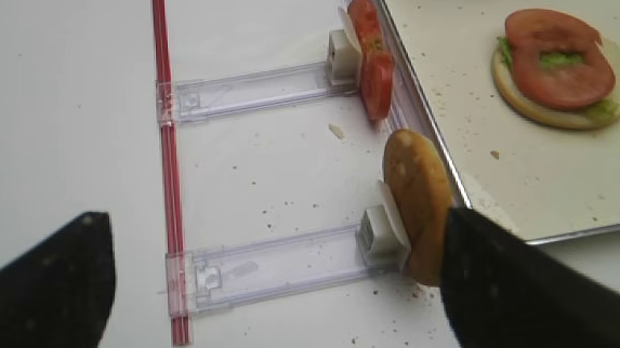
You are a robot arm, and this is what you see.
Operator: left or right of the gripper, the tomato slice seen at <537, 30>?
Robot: right
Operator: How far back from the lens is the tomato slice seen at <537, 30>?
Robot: 0.390 m
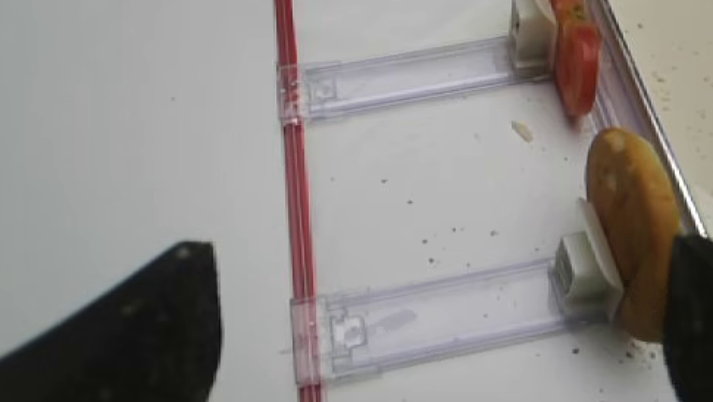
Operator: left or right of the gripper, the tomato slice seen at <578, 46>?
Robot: right
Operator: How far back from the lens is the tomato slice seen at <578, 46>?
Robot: 0.349 m
